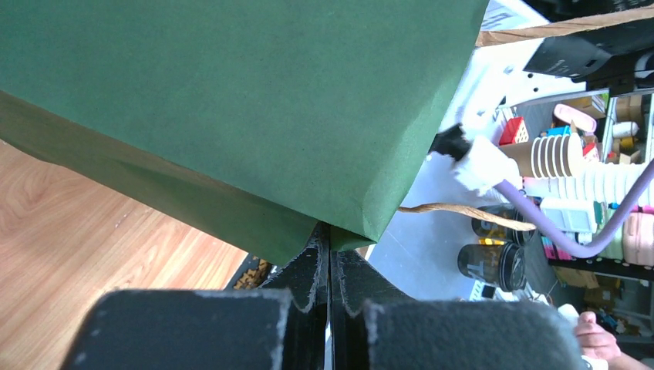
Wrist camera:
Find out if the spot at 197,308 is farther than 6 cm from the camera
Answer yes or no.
No
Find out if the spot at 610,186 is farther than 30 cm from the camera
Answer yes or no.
Yes
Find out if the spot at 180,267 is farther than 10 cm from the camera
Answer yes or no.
Yes
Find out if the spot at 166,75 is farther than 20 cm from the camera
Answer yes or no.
No
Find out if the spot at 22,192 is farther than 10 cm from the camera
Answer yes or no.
Yes
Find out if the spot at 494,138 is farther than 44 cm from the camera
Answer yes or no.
Yes
